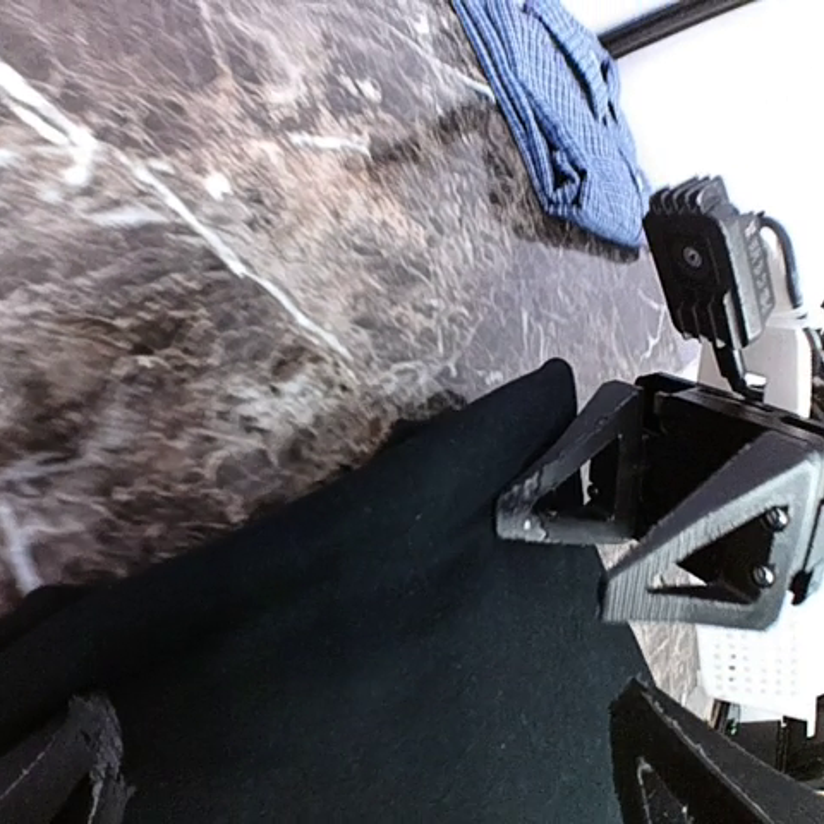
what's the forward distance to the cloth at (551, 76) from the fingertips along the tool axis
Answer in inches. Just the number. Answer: 13.9
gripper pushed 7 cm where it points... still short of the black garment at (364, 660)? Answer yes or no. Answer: No.
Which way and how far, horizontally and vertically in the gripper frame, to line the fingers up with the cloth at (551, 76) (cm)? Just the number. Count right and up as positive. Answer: (+13.4, +16.1)
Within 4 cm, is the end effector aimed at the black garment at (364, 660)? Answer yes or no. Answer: Yes.
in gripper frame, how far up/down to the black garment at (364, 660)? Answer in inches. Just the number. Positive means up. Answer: -1.1
